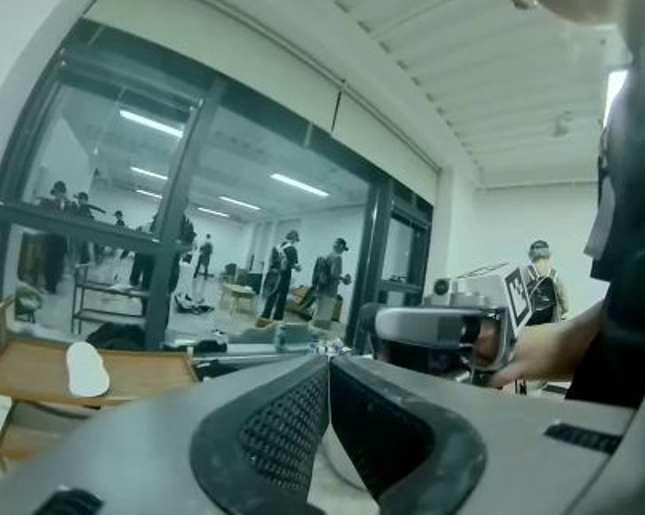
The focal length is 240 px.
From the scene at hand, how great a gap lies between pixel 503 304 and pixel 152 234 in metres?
1.35

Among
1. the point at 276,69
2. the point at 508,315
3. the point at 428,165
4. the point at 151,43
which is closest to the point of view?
the point at 508,315

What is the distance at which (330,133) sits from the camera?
64.11 inches

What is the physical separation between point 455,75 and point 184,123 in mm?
2124

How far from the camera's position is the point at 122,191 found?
101.0 centimetres

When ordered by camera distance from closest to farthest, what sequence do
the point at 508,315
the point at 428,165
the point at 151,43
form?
the point at 508,315 → the point at 151,43 → the point at 428,165

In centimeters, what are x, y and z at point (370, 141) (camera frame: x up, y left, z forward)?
(99.2, -41.3, 190.6)

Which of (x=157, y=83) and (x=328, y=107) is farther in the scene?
(x=328, y=107)

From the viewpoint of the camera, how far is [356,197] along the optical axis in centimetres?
234.4

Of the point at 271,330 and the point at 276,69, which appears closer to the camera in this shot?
the point at 276,69

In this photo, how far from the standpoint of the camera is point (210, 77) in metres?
1.11

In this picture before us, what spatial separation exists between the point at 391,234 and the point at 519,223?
6.172ft

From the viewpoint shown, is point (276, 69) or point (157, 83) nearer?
point (157, 83)

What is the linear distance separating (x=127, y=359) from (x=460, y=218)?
10.487ft

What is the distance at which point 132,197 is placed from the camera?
104.5 cm

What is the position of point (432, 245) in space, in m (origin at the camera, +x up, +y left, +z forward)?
(0.130, -1.282, 2.652)

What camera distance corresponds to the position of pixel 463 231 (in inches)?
108.67

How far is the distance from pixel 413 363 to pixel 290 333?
1.85m

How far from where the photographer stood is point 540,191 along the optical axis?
2459 millimetres

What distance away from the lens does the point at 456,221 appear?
2614 mm

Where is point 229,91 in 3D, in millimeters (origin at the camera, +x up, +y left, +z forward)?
(1017, 576, 1241)

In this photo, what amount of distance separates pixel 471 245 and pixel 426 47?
2.46 meters

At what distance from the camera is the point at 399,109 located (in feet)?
6.01
